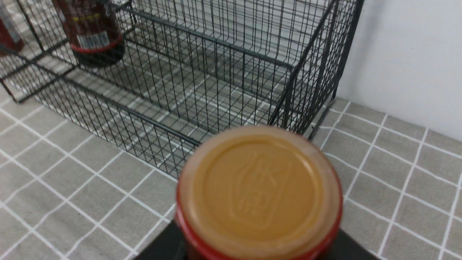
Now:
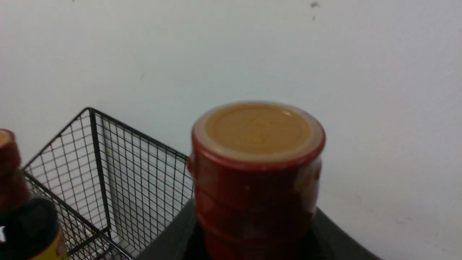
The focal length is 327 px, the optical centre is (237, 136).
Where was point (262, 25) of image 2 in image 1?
out of view
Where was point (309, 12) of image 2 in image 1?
out of view
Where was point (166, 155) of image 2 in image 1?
out of view
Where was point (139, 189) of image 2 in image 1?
out of view
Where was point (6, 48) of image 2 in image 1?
out of view
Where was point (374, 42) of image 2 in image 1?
out of view
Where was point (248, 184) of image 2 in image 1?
moved
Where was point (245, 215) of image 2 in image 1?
moved
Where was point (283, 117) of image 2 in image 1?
moved
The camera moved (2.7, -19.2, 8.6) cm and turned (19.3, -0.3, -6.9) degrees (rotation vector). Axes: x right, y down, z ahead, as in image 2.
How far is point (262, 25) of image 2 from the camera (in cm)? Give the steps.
In image 1: out of view, so can't triangulate
Depth ≈ 22.5 cm
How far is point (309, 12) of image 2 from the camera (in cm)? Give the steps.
In image 1: out of view, so can't triangulate
Depth ≈ 20.3 cm
